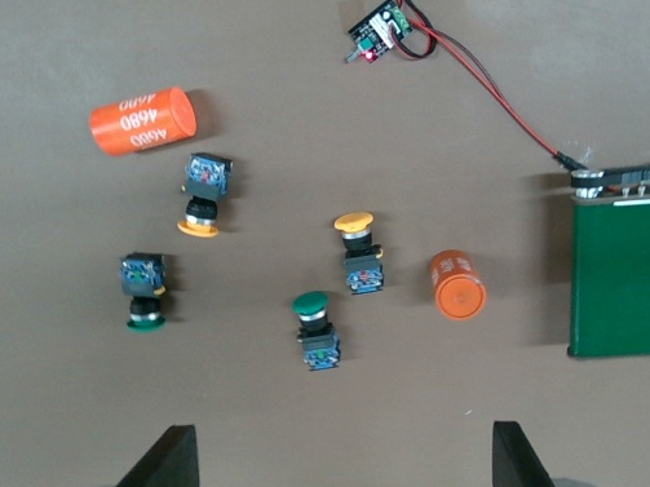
Tell me whether the orange cylinder at column 138, row 123 sits left of the fingers. -> yes
What's the horizontal offset of the small circuit board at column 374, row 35 from the tool tip in this view, in millimetres? -> The sideways correction needed to align the end effector with the small circuit board is 4 mm to the right.
How much lateral travel brings the tool tip in line with the green button at column 312, row 302, in millimetres? -> The side offset from the fingertips to the green button at column 312, row 302 works out to 61 mm to the left.
Along the approach axis only, how far from the fingertips to the green button at column 312, row 302, in millimetres? -> Ignoring sideways offset, the green button at column 312, row 302 is ahead of the fingertips along the gripper's pointing direction by 350 mm.
